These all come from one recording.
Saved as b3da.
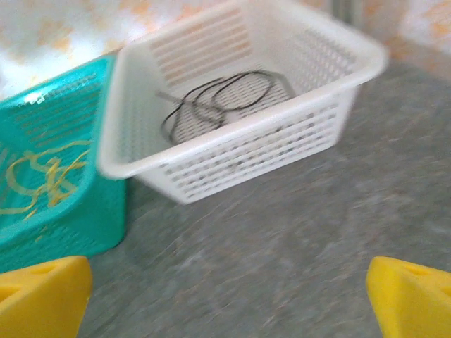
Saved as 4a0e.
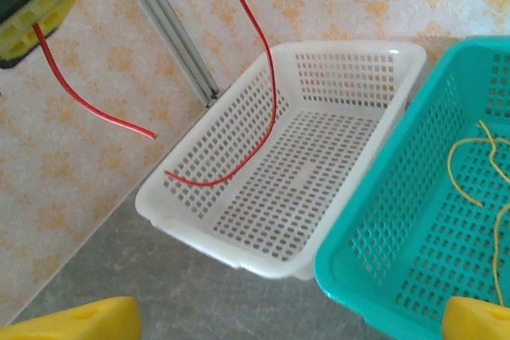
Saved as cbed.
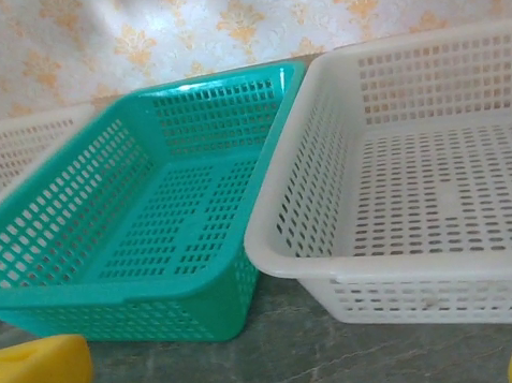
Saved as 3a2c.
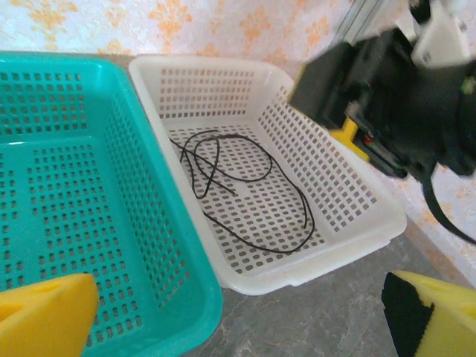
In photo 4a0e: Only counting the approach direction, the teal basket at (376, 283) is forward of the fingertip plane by 20.1 cm.
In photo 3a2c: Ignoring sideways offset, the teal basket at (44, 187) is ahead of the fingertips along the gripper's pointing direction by 23.3 cm.
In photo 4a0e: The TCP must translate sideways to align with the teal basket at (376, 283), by 8.6 cm right.
